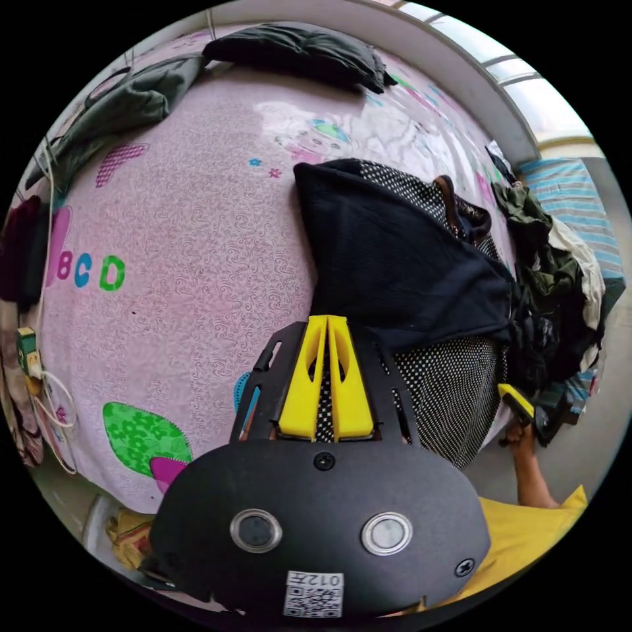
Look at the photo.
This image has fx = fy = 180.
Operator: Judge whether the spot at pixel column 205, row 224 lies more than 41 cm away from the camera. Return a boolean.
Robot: false
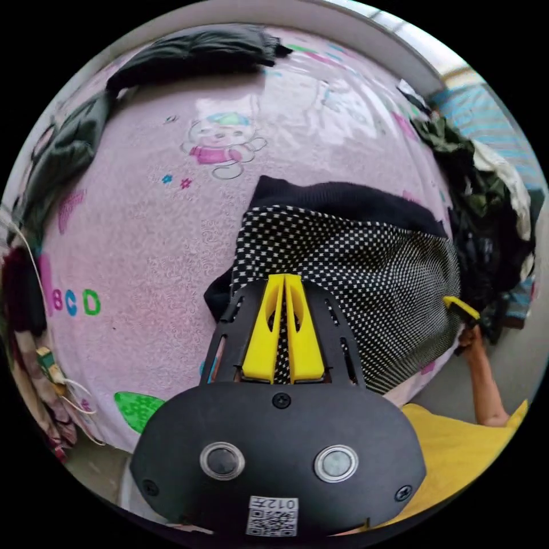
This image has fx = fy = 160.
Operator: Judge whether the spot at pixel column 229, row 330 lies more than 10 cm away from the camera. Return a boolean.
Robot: false
